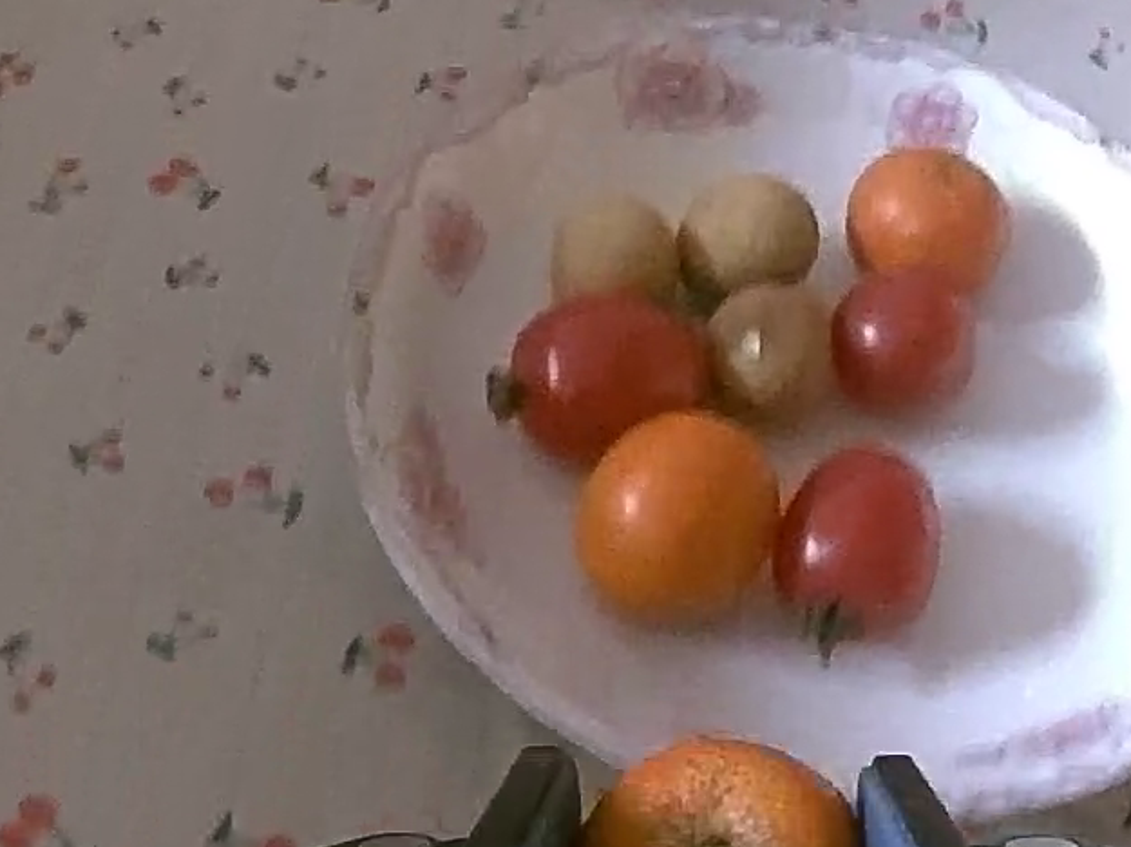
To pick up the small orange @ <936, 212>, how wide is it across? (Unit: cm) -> 3 centimetres
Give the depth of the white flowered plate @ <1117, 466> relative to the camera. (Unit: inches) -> Close to 11 inches.
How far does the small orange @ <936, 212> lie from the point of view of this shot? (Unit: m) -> Its depth is about 0.27 metres.
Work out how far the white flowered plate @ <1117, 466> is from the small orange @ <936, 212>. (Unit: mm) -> The distance is about 64 millimetres.
